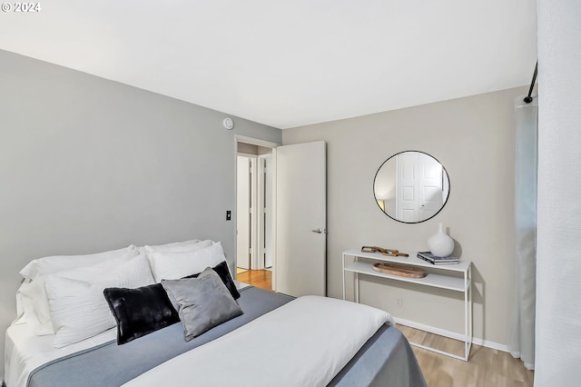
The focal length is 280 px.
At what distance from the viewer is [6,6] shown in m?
1.50

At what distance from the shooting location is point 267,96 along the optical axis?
111 inches

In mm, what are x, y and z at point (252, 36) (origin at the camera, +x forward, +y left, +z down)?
(1756, 232, -966)

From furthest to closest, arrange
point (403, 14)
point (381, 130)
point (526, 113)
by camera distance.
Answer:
point (381, 130)
point (526, 113)
point (403, 14)

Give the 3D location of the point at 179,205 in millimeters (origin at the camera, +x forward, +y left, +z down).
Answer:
(2910, 1137, 125)

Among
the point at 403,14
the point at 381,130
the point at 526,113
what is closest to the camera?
the point at 403,14

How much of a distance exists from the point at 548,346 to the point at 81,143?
282cm

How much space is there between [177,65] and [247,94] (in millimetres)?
760

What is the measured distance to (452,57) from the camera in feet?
6.63

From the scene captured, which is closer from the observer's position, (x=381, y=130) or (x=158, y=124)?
(x=158, y=124)

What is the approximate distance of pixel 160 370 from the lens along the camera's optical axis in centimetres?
125

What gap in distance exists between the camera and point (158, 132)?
9.03 ft

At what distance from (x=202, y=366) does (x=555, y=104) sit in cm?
145

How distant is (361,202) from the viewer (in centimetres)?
347

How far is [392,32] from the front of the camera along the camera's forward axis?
67.3 inches

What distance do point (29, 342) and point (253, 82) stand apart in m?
2.35

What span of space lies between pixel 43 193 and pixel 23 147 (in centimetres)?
33

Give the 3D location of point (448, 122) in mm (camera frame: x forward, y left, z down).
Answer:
(2902, -1605, -726)

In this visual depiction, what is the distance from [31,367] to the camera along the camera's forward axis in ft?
4.77

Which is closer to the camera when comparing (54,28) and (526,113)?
(54,28)

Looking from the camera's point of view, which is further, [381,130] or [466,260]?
[381,130]

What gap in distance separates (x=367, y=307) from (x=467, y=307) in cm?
120

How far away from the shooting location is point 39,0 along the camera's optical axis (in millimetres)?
1437
